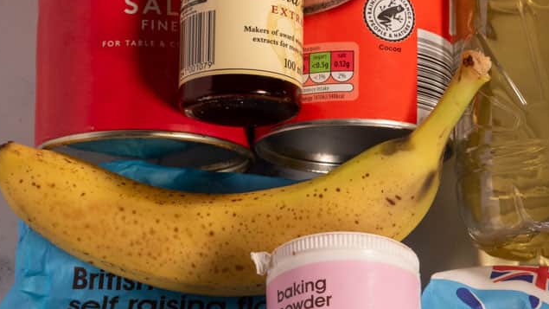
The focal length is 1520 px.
**Question:** Find the distance between point (341, 49) and the camera. A rough figure will do.
**Answer:** 22 inches.

**Question:** How far is the ripe banana from me, looking through this camera? A rough figure will do.
**Answer:** 21 inches.

**Question:** depth of point (308, 122)
A rough figure will do.
**Answer:** 22 inches.

**Question:** Between point (308, 122) and the ripe banana seen at (228, 222), what's the distance? A rough figure will do.
**Answer:** 2 inches.

**Question:** Compute the depth of point (311, 39) in camera coordinates. A rough figure will do.
**Answer:** 22 inches.

**Question:** How much distance lies between point (79, 48) and point (341, 49), point to point? A rough figure will do.
**Answer:** 4 inches.

